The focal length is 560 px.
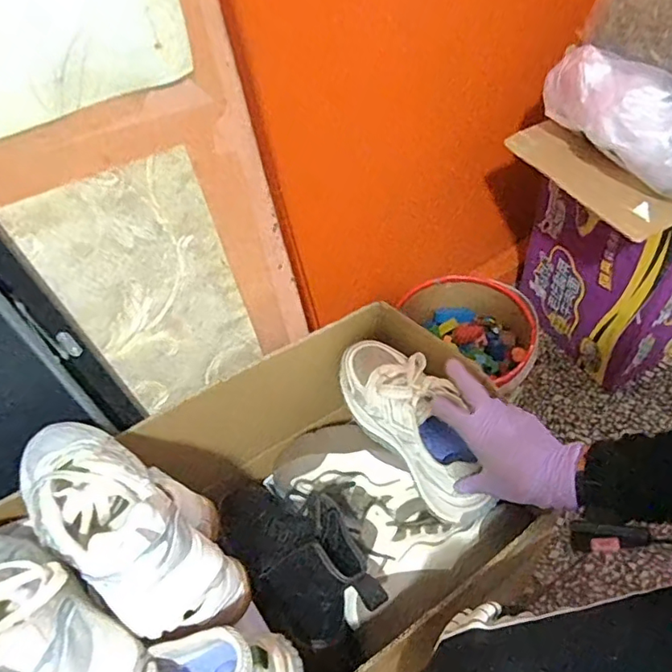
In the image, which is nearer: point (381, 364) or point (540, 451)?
point (540, 451)

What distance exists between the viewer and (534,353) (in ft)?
2.52

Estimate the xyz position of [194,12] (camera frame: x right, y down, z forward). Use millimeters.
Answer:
(-99, -236, 488)

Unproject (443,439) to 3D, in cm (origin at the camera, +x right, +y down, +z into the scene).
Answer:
(12.6, 12.2, 62.0)

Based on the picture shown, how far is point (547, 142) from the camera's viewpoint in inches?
30.40

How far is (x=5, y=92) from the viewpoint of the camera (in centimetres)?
46.2

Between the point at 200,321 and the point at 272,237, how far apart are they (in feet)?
0.40

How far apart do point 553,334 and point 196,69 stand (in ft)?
2.55

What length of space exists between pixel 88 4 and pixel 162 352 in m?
0.31

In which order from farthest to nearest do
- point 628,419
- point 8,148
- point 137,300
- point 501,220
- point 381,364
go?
1. point 501,220
2. point 628,419
3. point 381,364
4. point 137,300
5. point 8,148

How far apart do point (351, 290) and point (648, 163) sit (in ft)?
2.37

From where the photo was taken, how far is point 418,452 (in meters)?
0.58

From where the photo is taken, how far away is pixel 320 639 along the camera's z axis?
22.68 inches

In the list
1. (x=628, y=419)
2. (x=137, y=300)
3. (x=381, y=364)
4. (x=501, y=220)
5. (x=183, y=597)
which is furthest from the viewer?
(x=501, y=220)

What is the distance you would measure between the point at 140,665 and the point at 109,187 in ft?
1.27

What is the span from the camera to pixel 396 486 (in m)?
0.68

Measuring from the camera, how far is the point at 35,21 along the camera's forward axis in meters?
0.45

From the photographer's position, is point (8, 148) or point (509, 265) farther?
point (509, 265)

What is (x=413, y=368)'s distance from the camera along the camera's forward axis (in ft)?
2.13

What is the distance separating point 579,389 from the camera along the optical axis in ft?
3.15

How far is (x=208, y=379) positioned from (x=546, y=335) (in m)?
0.66

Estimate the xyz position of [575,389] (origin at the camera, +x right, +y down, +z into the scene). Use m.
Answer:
(0.442, 0.098, 0.963)

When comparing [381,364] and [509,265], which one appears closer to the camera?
[381,364]
